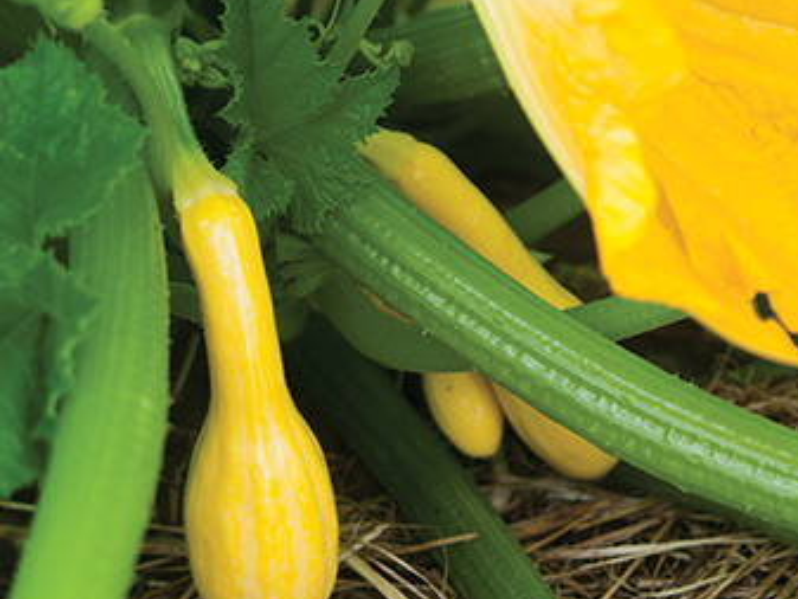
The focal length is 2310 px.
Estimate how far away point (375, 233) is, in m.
0.64
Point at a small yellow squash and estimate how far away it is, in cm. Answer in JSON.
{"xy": [252, 453], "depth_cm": 59.3}
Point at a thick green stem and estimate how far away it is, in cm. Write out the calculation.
Pixel: (150, 88)
Endpoints: (124, 22), (171, 188)
Apparent size = √((171 − 124)² + (188 − 22)²) = 173 px
Real size ≈ 4.5 cm
Distance from the camera = focal length × real size / apparent size = 2310 × 4.5 / 173 = 60.1 cm
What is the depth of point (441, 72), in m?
0.73
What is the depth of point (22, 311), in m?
0.55
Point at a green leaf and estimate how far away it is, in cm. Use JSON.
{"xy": [290, 105], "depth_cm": 62.1}
